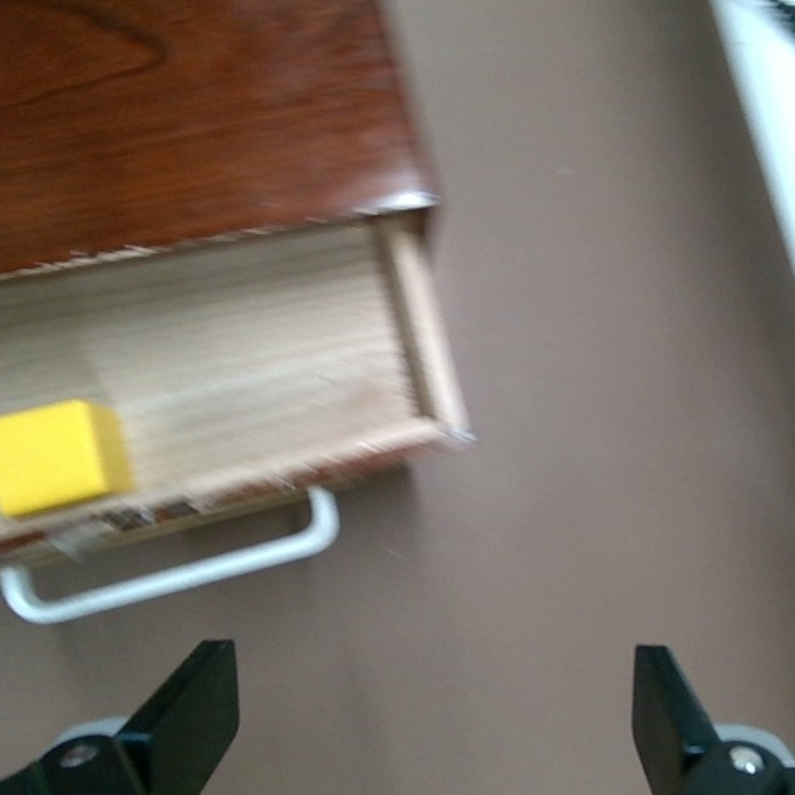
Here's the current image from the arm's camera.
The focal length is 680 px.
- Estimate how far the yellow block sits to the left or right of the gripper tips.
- 198 mm to the left
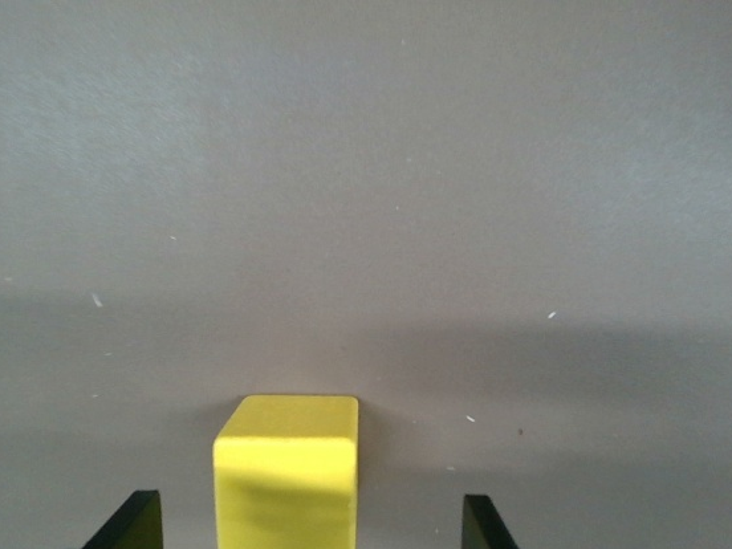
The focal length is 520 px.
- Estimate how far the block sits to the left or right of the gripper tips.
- 12 mm to the left
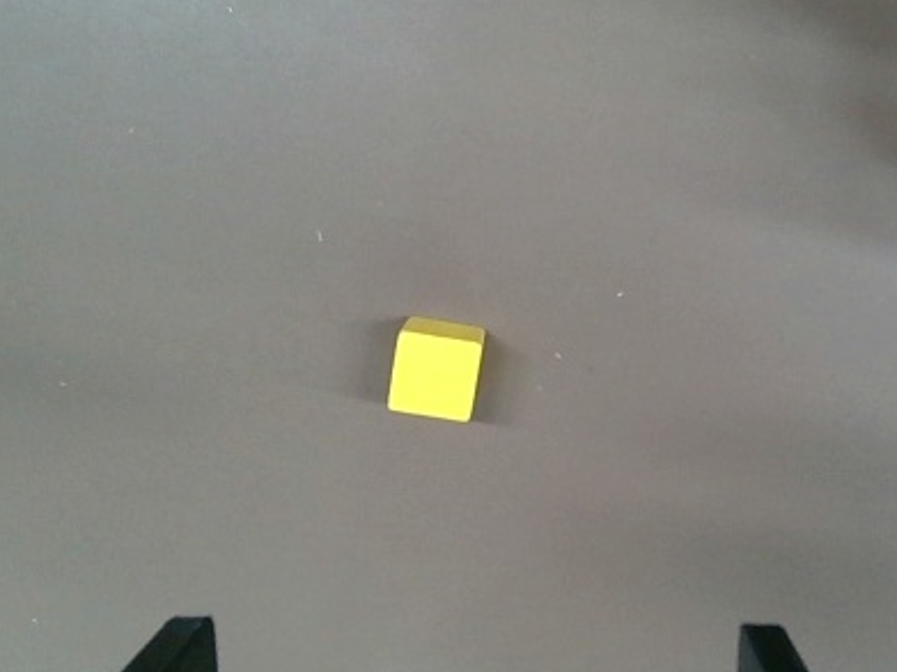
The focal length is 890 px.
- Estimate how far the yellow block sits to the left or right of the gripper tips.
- 48 mm to the left
